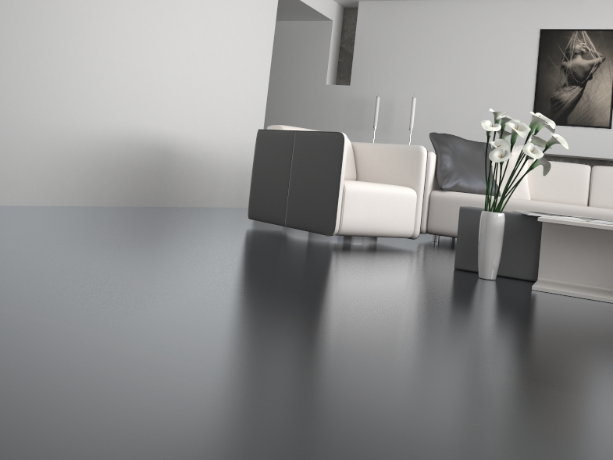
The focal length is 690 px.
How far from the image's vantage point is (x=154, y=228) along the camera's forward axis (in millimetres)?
3836

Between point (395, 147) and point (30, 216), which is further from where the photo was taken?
point (395, 147)

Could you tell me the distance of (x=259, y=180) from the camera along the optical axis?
4.58 metres

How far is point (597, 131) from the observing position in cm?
686

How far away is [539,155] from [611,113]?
173 inches

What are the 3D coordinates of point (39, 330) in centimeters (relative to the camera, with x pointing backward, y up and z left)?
(-149, -21, 57)

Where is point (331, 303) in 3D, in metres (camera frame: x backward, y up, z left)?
(-2.21, -0.22, -0.08)

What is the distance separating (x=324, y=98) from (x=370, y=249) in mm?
4389

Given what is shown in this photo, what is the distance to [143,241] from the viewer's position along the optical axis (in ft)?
10.5

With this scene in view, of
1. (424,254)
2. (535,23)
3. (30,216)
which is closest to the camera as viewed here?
(30,216)

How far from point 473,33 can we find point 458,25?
20cm

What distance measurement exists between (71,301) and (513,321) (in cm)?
135

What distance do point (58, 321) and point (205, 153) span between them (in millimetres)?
4521

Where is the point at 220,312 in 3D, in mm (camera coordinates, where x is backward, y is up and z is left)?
(-1891, -216, 231)

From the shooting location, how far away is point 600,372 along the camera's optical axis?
172 cm

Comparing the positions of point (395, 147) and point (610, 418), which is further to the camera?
point (395, 147)

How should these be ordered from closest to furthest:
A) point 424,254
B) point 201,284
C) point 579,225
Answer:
point 201,284 → point 579,225 → point 424,254

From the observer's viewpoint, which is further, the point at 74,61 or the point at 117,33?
the point at 117,33

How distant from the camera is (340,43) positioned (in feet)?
27.2

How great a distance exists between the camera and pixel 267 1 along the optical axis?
6.58 metres

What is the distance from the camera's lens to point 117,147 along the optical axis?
4.97 metres

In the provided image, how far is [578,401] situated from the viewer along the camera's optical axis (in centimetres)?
146

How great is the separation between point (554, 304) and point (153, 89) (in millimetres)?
3564
